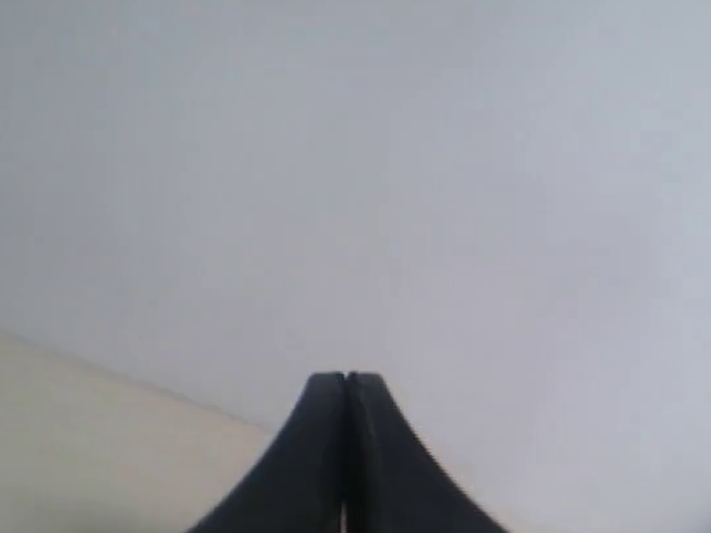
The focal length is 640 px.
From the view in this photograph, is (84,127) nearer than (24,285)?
Yes

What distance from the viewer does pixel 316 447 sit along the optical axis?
8.8 centimetres

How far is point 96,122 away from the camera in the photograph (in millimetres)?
636

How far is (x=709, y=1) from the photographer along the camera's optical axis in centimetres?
63.0

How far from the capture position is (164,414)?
758 mm

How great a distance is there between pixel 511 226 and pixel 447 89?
6.92 inches

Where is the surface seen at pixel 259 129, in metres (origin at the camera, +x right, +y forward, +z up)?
(-0.098, 0.652, 0.140)

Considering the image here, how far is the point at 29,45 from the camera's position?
598 millimetres

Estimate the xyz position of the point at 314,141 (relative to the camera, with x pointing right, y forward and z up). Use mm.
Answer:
(-43, 662, 130)

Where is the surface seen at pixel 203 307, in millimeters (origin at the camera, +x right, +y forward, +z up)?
(-175, 737, -47)

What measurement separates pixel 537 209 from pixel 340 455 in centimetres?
66.5

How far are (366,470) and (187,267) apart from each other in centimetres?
65.8

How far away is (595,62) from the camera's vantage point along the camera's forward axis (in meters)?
0.646

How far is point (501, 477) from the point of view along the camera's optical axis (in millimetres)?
882

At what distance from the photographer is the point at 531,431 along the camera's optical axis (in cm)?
85.8

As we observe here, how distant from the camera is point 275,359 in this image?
77.5cm

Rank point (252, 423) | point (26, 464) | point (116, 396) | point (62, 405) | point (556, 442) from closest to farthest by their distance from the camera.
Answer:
point (26, 464) < point (62, 405) < point (116, 396) < point (252, 423) < point (556, 442)

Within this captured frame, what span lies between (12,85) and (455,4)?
1.415ft

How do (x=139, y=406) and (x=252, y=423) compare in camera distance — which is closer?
(x=139, y=406)

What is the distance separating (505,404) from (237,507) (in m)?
0.804

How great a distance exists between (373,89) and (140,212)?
277mm

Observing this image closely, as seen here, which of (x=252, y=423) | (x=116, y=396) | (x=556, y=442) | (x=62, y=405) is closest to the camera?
(x=62, y=405)

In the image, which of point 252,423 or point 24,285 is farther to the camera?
point 252,423
